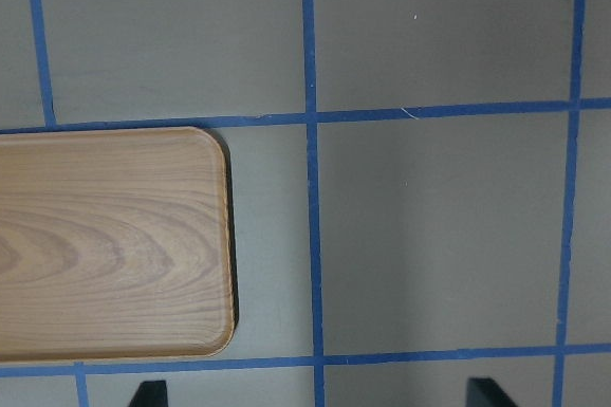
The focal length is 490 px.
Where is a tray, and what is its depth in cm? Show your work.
Location: (84, 242)
Endpoints: (77, 132), (85, 357)
Span in pixels = sqrt((85 - 77)^2 + (357 - 132)^2) = 225 px
Real span: about 22.4 cm
Distance from the camera = focal length * real span / span in pixels = 490 * 22.4 / 225 = 48.8 cm
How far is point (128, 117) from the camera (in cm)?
45.7
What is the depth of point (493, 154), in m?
0.46
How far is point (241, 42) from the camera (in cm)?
44.5
